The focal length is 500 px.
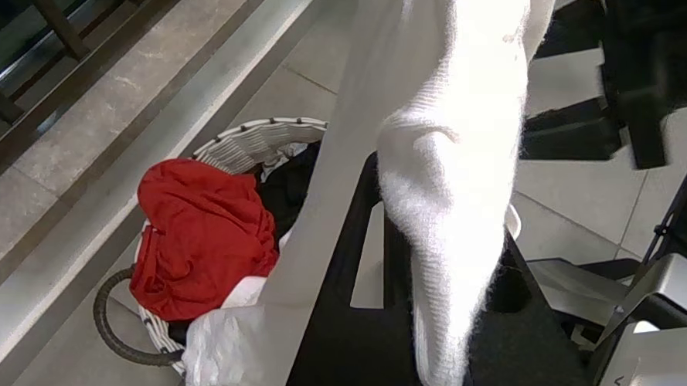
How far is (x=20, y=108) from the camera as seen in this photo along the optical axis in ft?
2.363

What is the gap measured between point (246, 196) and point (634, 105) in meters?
0.503

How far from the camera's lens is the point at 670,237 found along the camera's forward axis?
530 mm

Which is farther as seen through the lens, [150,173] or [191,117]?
[191,117]

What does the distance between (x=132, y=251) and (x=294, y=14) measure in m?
0.596

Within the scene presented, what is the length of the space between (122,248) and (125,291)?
0.269 ft

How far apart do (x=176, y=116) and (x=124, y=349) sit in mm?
478

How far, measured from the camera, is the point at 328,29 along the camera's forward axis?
1.197m

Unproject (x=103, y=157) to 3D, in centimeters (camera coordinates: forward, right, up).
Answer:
(76.6, -35.6, 5.4)

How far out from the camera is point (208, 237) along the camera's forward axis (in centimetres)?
61.4

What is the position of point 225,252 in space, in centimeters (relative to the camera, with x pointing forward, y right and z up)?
(61.5, -14.1, -7.1)

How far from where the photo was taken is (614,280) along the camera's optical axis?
739mm

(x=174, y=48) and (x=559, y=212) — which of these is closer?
(x=174, y=48)

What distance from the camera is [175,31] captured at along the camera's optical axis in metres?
0.843

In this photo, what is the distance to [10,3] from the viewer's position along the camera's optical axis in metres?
0.707

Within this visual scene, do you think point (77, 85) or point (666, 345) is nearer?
point (666, 345)

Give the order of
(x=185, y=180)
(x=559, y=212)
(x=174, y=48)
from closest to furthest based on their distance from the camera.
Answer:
(x=185, y=180) < (x=174, y=48) < (x=559, y=212)

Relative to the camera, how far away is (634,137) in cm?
21.8

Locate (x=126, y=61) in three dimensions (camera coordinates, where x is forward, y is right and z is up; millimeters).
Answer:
(816, -346, 211)

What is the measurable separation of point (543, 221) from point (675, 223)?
0.493 meters

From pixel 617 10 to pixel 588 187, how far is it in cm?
91.8

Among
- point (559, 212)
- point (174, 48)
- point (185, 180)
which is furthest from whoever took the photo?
point (559, 212)

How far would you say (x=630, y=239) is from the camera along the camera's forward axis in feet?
3.320
